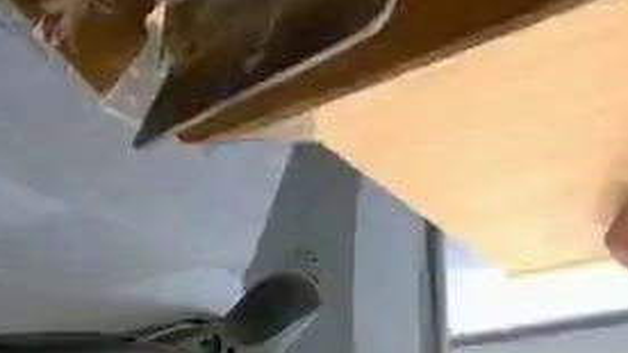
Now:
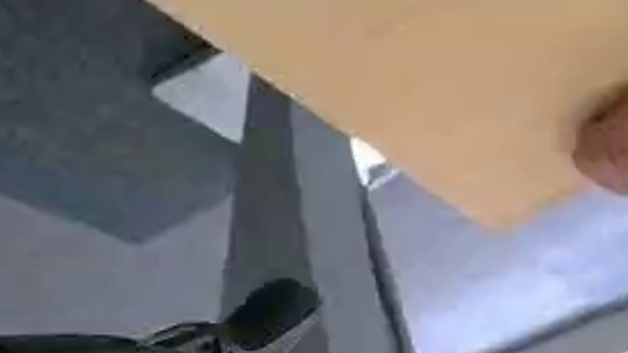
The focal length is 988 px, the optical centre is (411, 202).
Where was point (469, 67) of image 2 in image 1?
[500, 133]
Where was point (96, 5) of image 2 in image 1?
out of view
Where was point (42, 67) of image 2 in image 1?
out of view
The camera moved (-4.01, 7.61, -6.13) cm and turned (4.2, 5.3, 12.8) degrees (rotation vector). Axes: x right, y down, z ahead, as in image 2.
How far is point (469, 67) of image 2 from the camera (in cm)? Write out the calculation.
Match in image 1: (500, 133)
Lens distortion: small
With the camera's turn undone = (500, 133) rotated by (-4.2, -5.3, -12.8) degrees = (400, 197)
Shift in y = 197 - 67 = 130 px
Pixels from centre = 197 - 202 = -5 px
Depth = (focal length * move down - pixels from centre * move ahead) / shift = (988 * 7.61 - (-5) * (-6.13)) / 130 = (7518.68 - 30.65) / 130 = 7488.03 / 130 = 57.6 cm
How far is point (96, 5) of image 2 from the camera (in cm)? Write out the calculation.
Match in image 1: out of view, so can't triangulate
Depth ~ 150.3 cm
